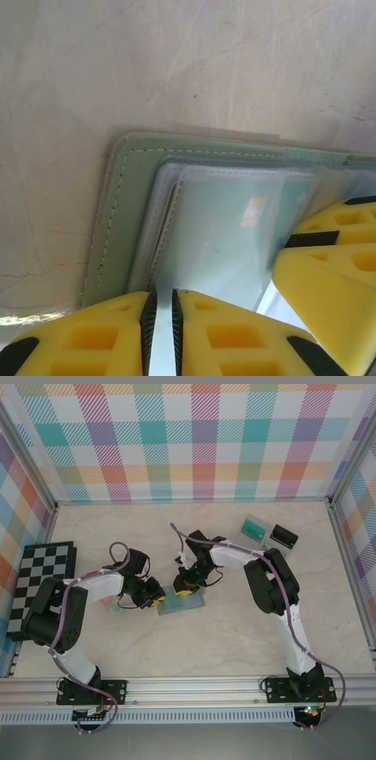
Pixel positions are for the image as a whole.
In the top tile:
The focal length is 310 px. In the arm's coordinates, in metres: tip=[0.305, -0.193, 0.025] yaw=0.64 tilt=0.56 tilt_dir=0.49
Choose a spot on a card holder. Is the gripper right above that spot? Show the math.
Card holder: at (121, 211)
Where the gripper would land: (155, 297)
Offset right in the image ≈ -0.008 m
Offset up in the image ≈ 0.032 m
Image right, in the arm's axes = (cos(yaw), sin(yaw)) = (cos(0.64), sin(0.64)) = (0.802, 0.597)
Image up, in the arm's axes = (-sin(yaw), cos(yaw)) = (-0.597, 0.802)
Move = offset right × image right + offset up × image up = -0.008 × (0.802, 0.597) + 0.032 × (-0.597, 0.802) = (-0.026, 0.021) m
Target = tip + move = (0.305, -0.193) + (-0.026, 0.021) = (0.279, -0.172) m
Distance to move = √((-0.026)² + 0.021²) = 0.033 m
Lined up (within 0.02 m)? 0.033 ≥ 0.02, so no
